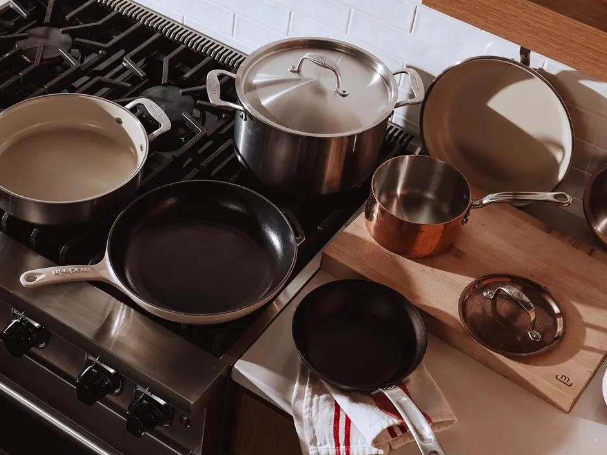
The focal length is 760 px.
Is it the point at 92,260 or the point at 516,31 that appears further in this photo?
the point at 92,260

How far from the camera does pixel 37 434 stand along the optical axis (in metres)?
1.36

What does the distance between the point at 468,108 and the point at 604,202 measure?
0.91 feet

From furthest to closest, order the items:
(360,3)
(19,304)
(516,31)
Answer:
1. (360,3)
2. (19,304)
3. (516,31)

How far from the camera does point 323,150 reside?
1.16 m

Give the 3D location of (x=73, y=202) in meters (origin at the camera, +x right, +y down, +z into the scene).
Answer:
(-0.33, -0.04, 1.09)

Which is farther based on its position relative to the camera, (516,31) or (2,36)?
(2,36)

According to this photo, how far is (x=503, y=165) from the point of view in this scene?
136 cm

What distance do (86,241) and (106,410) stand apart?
10.4 inches

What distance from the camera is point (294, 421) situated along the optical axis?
1.01 meters

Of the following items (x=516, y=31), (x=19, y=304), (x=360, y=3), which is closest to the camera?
(x=516, y=31)

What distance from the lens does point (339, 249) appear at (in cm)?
118

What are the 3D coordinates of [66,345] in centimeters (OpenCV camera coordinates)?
(-35, 18, 113)

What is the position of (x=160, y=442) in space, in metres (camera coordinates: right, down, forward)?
(-0.22, 0.32, 1.15)

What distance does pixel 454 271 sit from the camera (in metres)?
1.17

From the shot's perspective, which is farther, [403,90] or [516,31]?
[403,90]

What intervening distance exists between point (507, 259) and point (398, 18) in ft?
1.55

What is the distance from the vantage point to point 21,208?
111 centimetres

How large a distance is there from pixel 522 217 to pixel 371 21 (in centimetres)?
45

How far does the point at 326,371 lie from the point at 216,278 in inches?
8.5

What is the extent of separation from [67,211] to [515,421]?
696 millimetres

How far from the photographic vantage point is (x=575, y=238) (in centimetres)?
130

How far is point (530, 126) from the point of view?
1.30 meters
